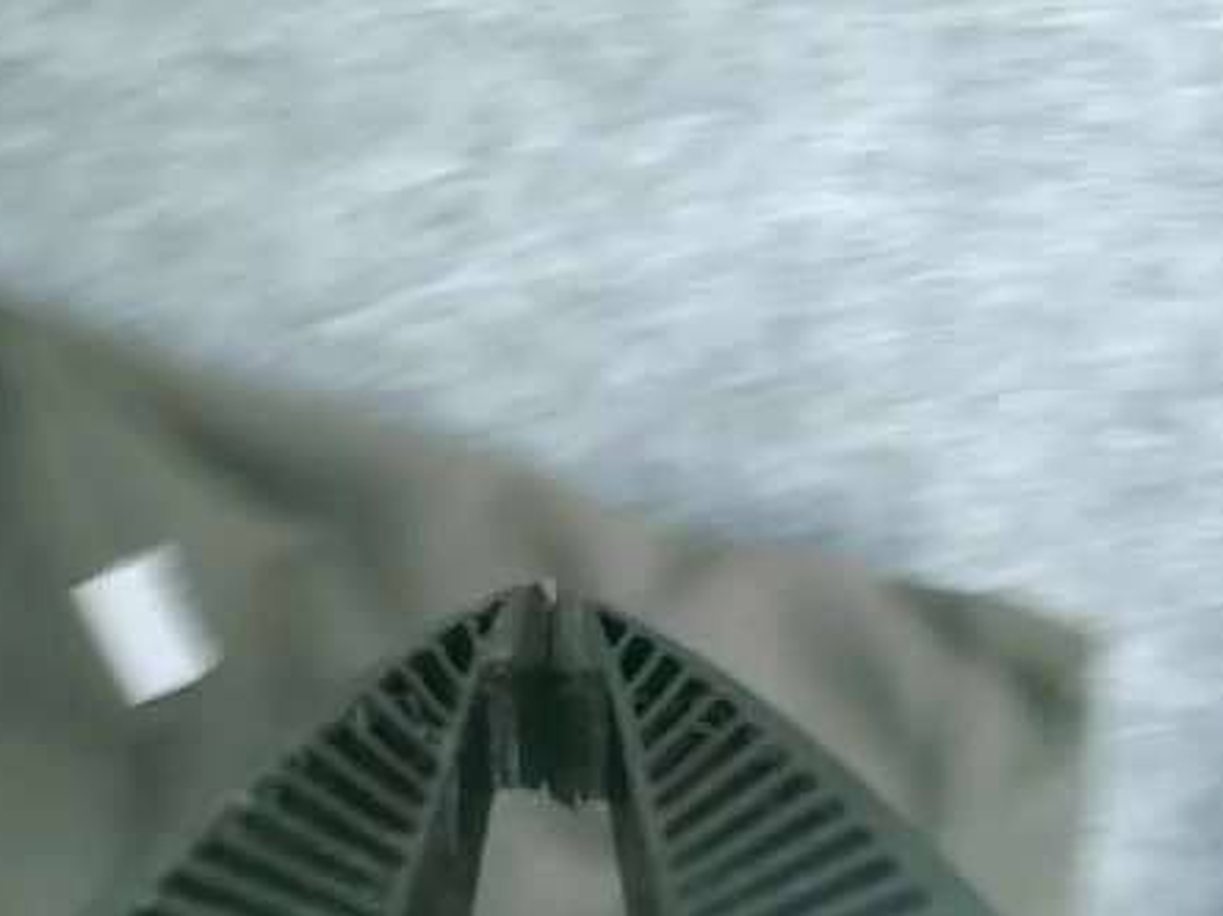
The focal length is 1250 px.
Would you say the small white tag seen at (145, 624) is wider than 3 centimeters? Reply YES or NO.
NO
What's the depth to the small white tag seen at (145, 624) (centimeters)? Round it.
18 centimeters or so.
